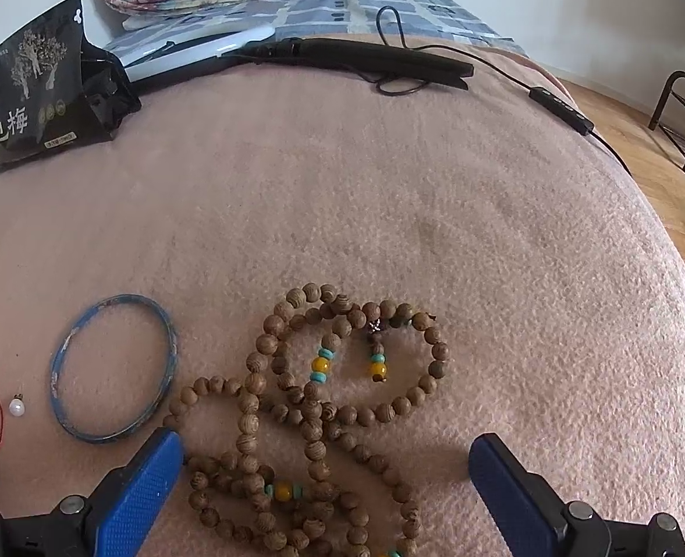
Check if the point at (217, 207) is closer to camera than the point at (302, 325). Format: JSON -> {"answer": false}
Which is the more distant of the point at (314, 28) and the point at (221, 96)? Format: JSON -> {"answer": "point at (314, 28)"}
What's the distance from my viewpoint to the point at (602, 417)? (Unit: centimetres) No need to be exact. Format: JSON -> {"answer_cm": 11}
